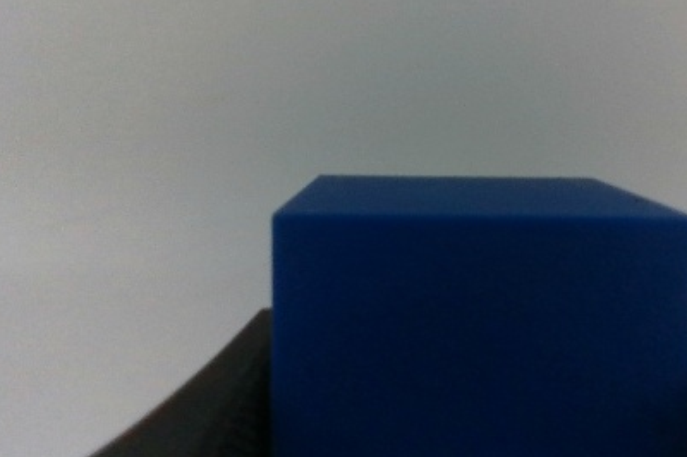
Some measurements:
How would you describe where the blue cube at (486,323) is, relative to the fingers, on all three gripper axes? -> Move the gripper 0.003 m right, 0.009 m up and 0.001 m back.
